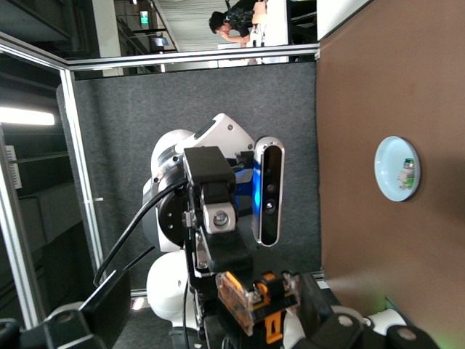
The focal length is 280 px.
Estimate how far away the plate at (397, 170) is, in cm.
78.8
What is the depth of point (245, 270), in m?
0.190
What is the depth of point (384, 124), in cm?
84.9
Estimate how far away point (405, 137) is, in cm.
76.3
